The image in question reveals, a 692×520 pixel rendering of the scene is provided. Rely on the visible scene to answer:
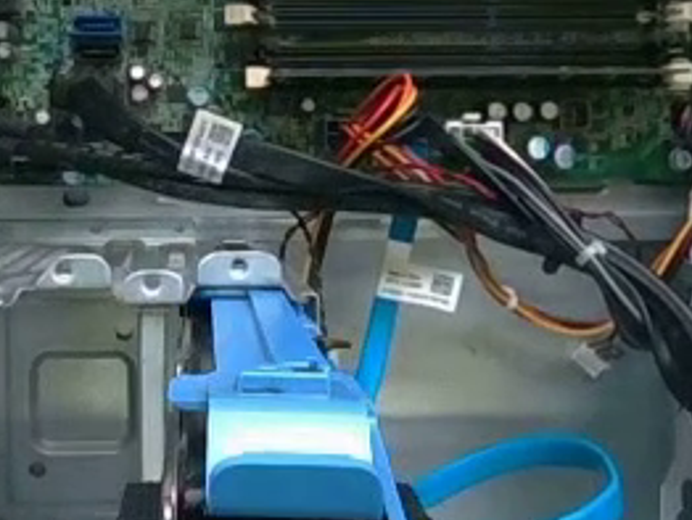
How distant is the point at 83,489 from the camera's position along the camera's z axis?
371 millimetres

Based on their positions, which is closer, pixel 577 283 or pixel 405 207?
pixel 405 207

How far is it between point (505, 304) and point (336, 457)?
0.839ft

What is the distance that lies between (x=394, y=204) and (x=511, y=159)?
45mm

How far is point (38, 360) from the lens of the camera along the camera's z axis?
1.198 feet

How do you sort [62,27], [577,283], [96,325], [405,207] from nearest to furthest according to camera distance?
[405,207] → [62,27] → [96,325] → [577,283]

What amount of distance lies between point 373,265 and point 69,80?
12.8 cm

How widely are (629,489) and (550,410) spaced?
40 millimetres

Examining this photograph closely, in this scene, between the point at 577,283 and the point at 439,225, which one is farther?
the point at 577,283

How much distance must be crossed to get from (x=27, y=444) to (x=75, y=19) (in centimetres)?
15.0

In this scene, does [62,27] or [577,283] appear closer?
[62,27]

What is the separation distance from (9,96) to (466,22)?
0.513 ft

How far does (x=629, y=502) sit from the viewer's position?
1.332 feet

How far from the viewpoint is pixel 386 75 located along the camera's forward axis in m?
0.34

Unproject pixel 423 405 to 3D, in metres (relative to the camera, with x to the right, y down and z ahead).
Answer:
(0.026, 0.051, 0.392)

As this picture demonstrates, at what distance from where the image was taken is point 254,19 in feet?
1.10

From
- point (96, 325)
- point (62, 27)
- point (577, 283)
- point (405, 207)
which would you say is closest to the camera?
point (405, 207)

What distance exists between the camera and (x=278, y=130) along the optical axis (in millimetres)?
355

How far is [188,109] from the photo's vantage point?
1.149 feet

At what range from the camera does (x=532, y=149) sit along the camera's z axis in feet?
1.19

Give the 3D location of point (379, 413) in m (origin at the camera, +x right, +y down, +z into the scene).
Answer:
(0.011, 0.054, 0.389)

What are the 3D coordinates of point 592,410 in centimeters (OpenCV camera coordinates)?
(8.7, 5.3, 40.1)

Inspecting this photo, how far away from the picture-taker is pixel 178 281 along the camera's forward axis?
216 millimetres
